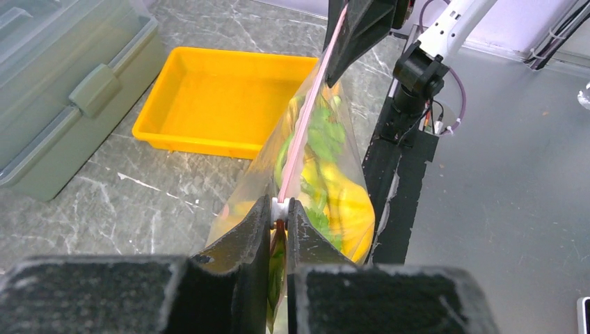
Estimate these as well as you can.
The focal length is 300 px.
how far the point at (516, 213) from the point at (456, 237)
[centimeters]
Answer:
Roughly 12.6 cm
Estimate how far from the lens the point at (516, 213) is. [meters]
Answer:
Roughly 0.529 m
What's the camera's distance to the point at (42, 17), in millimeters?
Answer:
Roughly 485 mm
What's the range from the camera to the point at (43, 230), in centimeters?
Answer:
Roughly 52.4 cm
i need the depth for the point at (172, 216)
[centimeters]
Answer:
Roughly 53.6 cm
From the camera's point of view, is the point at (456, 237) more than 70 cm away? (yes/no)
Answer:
No
